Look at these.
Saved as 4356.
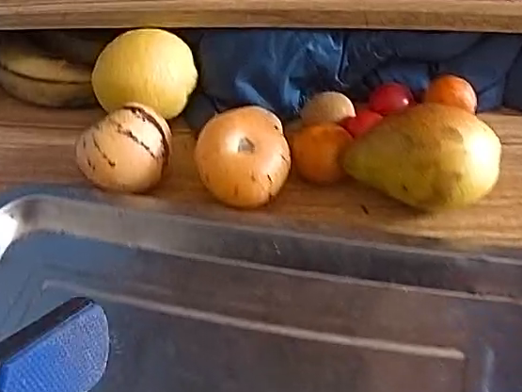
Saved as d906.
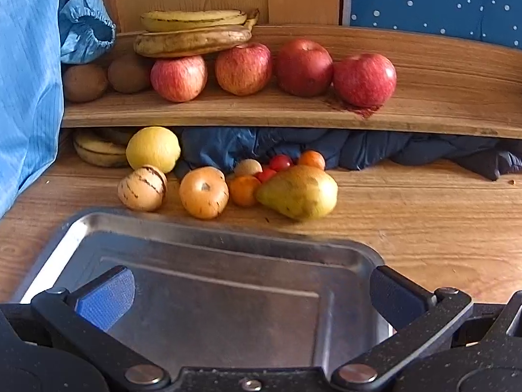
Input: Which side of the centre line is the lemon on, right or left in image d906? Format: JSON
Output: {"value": "left"}
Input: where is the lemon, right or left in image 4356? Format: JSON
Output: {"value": "left"}
